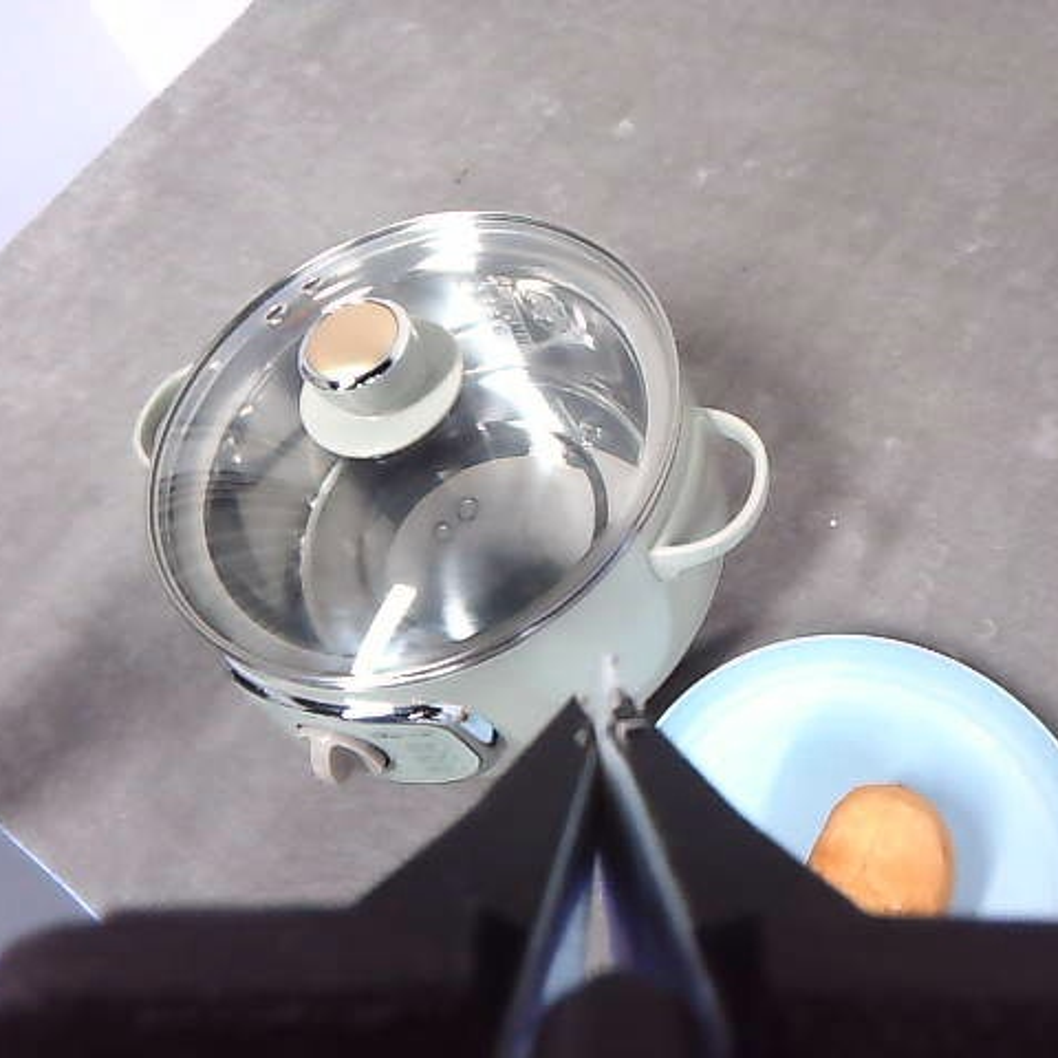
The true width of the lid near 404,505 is 0.24 m.
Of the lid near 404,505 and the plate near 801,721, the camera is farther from the lid.
